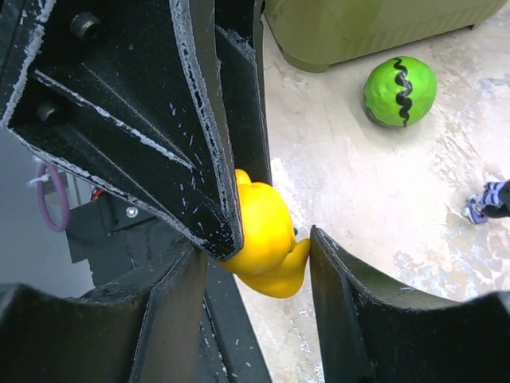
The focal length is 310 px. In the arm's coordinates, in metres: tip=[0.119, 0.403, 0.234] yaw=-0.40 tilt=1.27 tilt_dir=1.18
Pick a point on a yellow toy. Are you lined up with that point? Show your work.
Yellow toy: at (269, 263)
Where the gripper would land if it went straight down: (258, 234)
Gap right in the picture ≈ 0.005 m
Gap up in the picture ≈ -0.017 m
Picture right, in the arm's axes = (cos(yaw), sin(yaw)) = (cos(-0.40), sin(-0.40)) = (0.921, -0.389)
Picture up, in the arm's axes = (-sin(yaw), cos(yaw)) = (0.389, 0.921)
Move = gap right * picture right + gap up * picture up = 0.005 * (0.921, -0.389) + (-0.017) * (0.389, 0.921) = (-0.002, -0.018) m
New position = tip + move = (0.119, 0.403) + (-0.002, -0.018) = (0.117, 0.385) m
Distance to move = sqrt((-0.002)^2 + (-0.018)^2) = 0.018 m
Lined up (within 0.02 m)? 0.018 < 0.02, so yes
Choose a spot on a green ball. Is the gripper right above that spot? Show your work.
Green ball: at (401, 87)
Where the gripper would land if it went straight down: (258, 234)
Gap right in the picture ≈ 0.154 m
Gap up in the picture ≈ 0.205 m
Picture right, in the arm's axes = (cos(yaw), sin(yaw)) = (cos(-0.40), sin(-0.40)) = (0.921, -0.389)
Picture up, in the arm's axes = (-sin(yaw), cos(yaw)) = (0.389, 0.921)
Move = gap right * picture right + gap up * picture up = 0.154 * (0.921, -0.389) + 0.205 * (0.389, 0.921) = (0.222, 0.129) m
New position = tip + move = (0.119, 0.403) + (0.222, 0.129) = (0.341, 0.532) m
Distance to move = sqrt(0.222^2 + 0.129^2) = 0.257 m
Lined up (within 0.02 m)? 0.257 >= 0.02, so no
